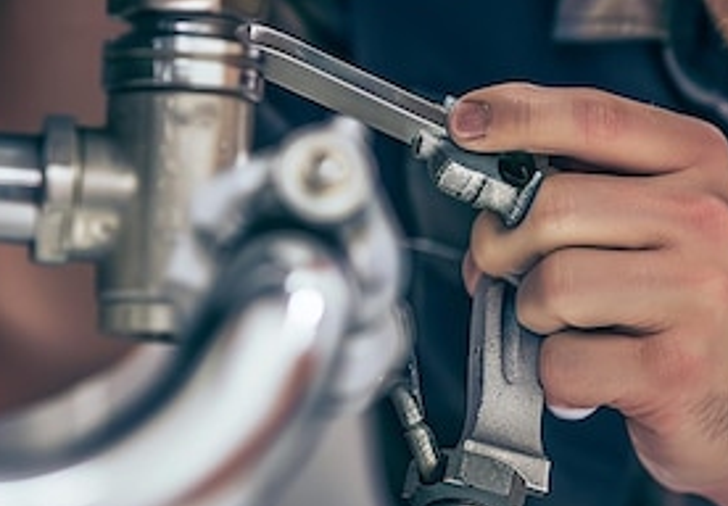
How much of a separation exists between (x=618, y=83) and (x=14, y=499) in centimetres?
55

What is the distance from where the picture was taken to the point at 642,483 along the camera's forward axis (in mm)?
944

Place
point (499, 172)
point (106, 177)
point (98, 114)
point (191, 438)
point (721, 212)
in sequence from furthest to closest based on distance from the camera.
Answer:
point (98, 114), point (721, 212), point (499, 172), point (106, 177), point (191, 438)

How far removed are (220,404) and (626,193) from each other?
0.26 meters

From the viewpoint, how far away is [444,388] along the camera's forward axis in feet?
3.00

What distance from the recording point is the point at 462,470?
0.48 meters

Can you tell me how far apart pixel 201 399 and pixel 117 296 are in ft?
0.24

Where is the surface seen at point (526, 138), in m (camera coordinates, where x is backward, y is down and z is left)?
(-0.52, -0.03, -0.04)

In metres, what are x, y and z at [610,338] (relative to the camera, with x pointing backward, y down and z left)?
(-0.59, 0.03, -0.07)

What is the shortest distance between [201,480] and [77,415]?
34.2 inches

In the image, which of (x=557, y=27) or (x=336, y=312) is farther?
(x=557, y=27)

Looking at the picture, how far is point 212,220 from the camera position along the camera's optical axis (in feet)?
1.21

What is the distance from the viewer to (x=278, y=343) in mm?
338

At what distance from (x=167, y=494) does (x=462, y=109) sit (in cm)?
20

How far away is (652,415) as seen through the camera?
63 centimetres

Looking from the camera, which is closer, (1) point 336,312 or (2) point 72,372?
(1) point 336,312

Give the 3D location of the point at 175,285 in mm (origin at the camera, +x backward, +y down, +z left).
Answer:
(-374, 6, 35)

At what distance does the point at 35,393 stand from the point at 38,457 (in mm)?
577

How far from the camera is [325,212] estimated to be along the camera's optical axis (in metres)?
0.36

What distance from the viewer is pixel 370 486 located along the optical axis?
1445 mm

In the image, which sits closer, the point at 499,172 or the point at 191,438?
the point at 191,438

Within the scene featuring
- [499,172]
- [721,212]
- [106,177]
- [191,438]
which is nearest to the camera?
[191,438]

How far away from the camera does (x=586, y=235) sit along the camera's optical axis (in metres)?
0.55
